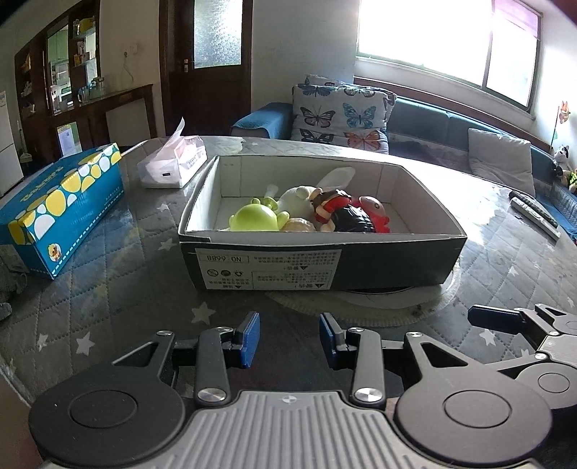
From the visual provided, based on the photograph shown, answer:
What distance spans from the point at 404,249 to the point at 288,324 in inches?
4.91

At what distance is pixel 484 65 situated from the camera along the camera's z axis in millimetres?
1668

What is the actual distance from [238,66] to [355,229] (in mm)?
2261

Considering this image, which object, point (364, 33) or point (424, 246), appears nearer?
point (424, 246)

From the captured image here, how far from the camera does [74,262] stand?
0.273 metres

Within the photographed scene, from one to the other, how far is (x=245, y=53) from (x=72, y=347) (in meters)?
2.162

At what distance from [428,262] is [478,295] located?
0.097 metres

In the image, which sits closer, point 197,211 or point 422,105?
point 197,211

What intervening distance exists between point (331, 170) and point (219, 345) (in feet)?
1.091

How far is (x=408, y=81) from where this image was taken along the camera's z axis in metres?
1.911

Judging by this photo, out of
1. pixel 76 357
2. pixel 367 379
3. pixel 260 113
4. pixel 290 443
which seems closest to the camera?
pixel 290 443

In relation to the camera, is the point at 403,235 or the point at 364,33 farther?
the point at 364,33

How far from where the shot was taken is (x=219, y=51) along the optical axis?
1876 millimetres

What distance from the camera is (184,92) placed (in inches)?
80.25

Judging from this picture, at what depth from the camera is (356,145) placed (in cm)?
147.2

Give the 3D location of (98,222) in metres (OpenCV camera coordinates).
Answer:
(-0.302, -0.048, 0.341)

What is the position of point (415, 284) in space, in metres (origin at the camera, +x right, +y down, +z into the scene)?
(0.137, 0.034, 0.271)

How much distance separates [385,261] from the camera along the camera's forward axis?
9.30 inches

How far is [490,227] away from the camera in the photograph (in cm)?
38.6

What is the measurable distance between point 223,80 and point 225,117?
0.355 m

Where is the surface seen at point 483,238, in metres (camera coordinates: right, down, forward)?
(0.316, -0.025, 0.355)

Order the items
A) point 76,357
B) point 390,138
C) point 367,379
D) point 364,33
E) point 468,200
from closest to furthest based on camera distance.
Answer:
point 367,379, point 76,357, point 468,200, point 390,138, point 364,33

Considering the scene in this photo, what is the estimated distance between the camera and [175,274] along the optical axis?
0.271m
